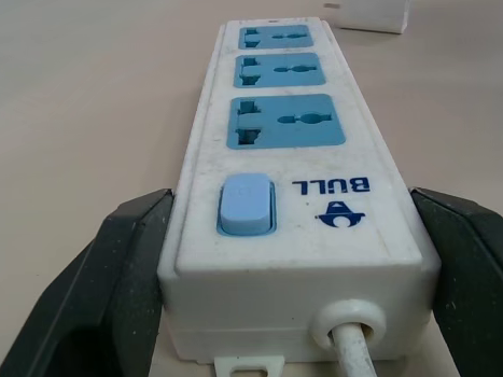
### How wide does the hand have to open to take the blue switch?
0.5 inches

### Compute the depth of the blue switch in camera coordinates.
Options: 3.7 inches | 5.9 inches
3.7 inches

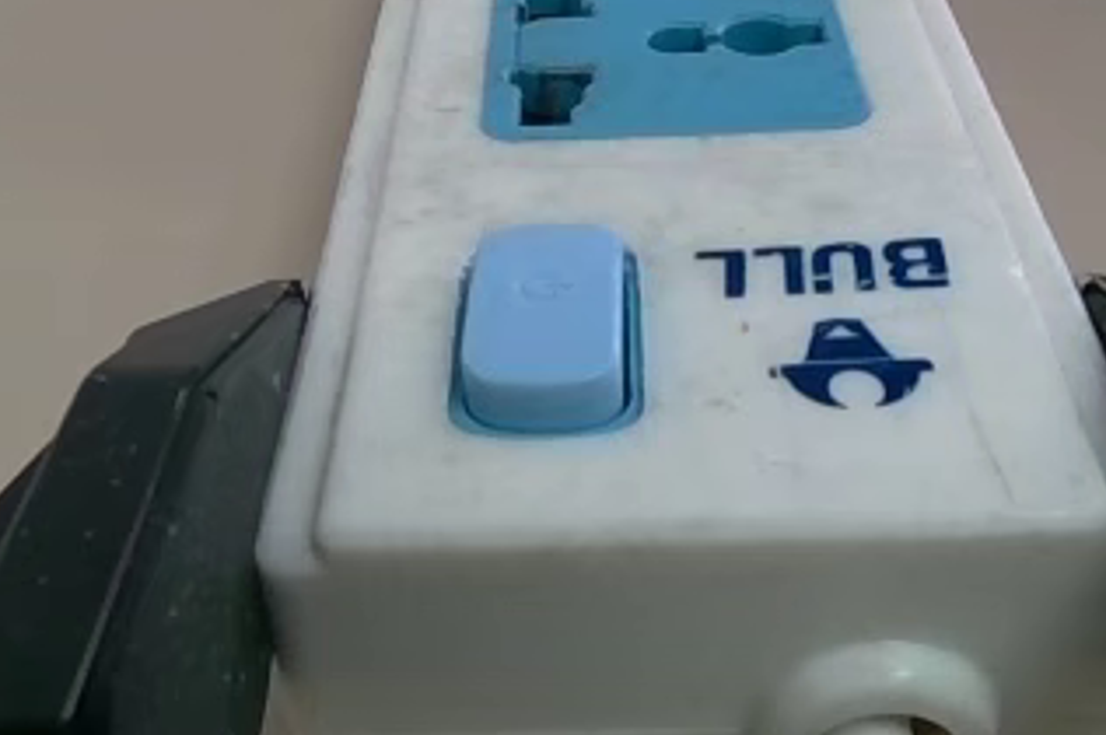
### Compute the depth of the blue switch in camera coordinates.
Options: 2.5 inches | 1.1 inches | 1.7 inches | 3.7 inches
3.7 inches

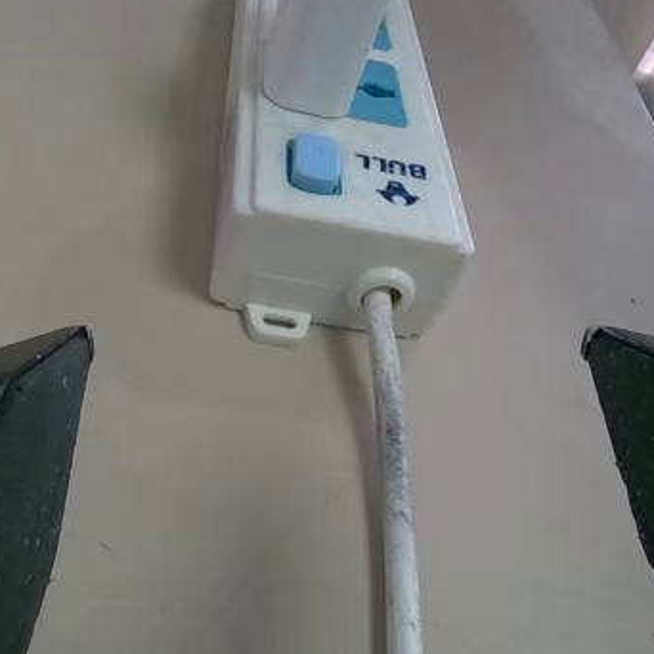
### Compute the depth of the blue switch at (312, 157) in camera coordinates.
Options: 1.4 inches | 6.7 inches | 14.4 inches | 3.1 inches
6.7 inches

